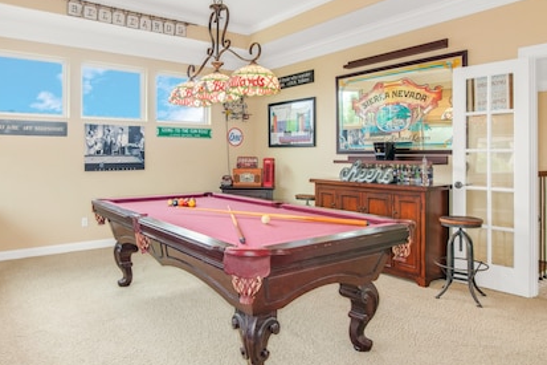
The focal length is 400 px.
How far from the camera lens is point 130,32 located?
4.62 m

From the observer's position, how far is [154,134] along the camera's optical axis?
17.6 feet

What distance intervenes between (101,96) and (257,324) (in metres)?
4.07

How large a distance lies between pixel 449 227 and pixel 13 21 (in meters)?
4.95

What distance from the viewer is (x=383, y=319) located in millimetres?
3107

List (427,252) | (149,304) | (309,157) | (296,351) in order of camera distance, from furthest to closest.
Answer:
(309,157)
(427,252)
(149,304)
(296,351)

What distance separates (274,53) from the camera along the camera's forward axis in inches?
229

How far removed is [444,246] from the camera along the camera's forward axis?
13.3ft

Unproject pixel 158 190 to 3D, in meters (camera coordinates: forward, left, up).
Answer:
(5.44, 1.61, -0.11)

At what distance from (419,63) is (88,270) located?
13.3 ft

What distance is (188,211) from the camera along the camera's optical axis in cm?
309

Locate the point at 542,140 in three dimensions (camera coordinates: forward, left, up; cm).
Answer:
(736, -451, 75)

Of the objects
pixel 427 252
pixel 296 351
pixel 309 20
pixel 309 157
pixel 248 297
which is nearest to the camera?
pixel 248 297

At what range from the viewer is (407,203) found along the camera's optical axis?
12.8 feet

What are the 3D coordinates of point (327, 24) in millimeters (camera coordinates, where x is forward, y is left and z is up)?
(4539, -598, 1787)

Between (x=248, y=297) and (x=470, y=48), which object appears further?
(x=470, y=48)

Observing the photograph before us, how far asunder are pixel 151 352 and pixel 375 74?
3680 millimetres

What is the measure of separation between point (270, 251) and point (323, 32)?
3.74 metres

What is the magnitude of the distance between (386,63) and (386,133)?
30.9 inches

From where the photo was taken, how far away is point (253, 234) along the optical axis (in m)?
2.32

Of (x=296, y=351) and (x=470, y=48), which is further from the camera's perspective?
(x=470, y=48)

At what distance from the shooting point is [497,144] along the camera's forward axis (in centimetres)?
382
